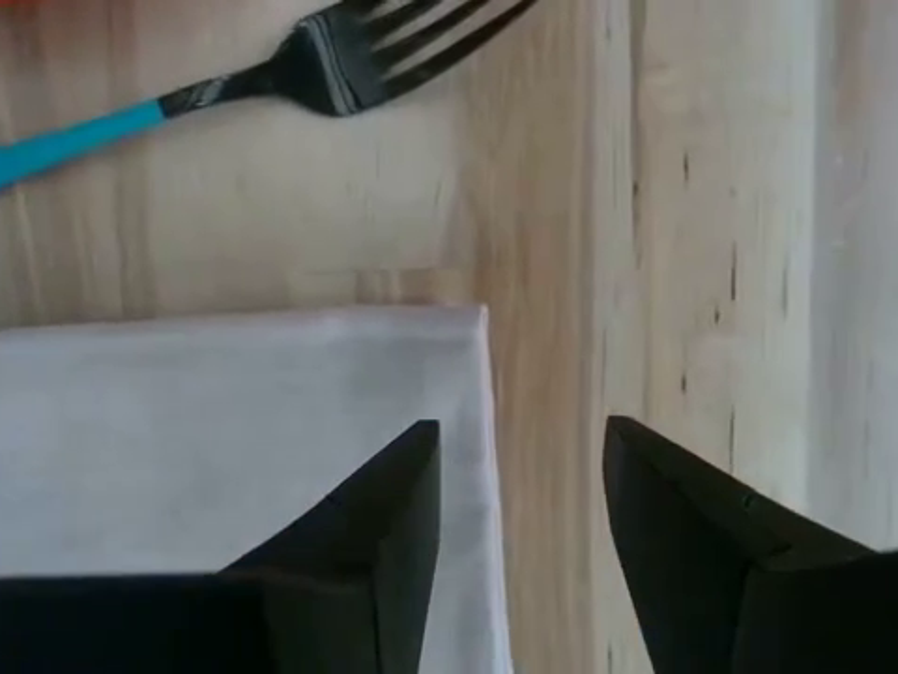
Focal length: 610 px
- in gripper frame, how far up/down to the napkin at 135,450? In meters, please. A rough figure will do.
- down 0.03 meters
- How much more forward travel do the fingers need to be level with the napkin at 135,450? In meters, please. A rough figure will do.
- 0.04 meters
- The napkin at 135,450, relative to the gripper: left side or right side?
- left
